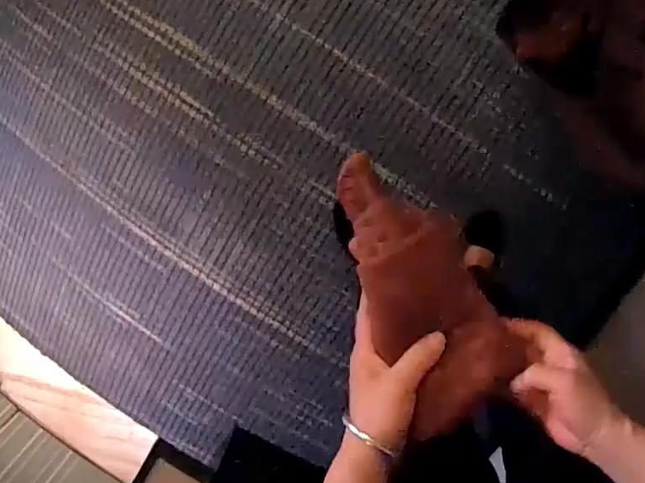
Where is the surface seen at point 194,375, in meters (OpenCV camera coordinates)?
(-0.324, 0.335, 1.243)

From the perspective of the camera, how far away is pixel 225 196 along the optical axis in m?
1.107

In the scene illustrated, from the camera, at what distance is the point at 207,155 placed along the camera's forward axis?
1088mm

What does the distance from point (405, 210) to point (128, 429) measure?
48.96 inches

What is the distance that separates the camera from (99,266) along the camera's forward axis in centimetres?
120.6

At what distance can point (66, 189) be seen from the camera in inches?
45.34

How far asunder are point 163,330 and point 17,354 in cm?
56.1

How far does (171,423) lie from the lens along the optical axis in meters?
1.305

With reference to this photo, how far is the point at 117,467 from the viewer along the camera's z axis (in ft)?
4.442

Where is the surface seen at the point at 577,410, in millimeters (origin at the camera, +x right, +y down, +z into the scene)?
(186, 135, 347)

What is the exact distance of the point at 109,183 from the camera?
1128 mm

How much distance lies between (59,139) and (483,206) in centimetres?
98.1

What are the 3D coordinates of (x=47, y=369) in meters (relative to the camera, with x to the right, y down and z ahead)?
(-0.805, 0.388, 1.328)

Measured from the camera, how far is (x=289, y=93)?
3.340 feet

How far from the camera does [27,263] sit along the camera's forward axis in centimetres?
124.1

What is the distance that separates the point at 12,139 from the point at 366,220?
3.756 feet
